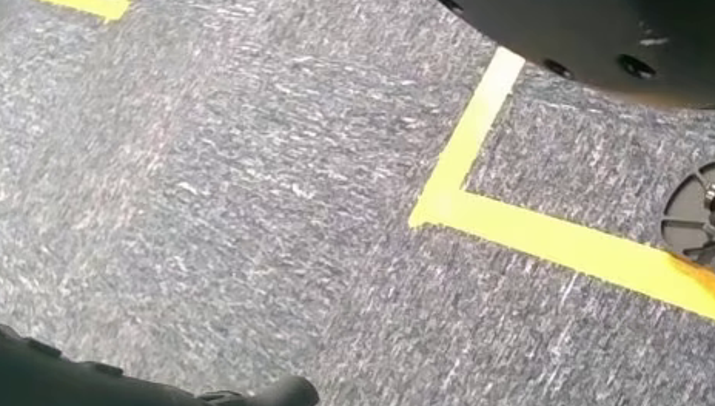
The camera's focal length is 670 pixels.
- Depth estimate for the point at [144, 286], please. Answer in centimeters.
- Somewhere near 104.7 cm.
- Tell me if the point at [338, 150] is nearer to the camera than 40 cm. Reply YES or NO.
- NO.
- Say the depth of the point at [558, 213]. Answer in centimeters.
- About 68.2 cm.
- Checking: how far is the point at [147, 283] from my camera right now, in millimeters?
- The camera is 1046 mm from the point at [147, 283].
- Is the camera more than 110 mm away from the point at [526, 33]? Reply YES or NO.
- YES.
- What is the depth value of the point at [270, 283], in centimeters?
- That's 88.6 cm.
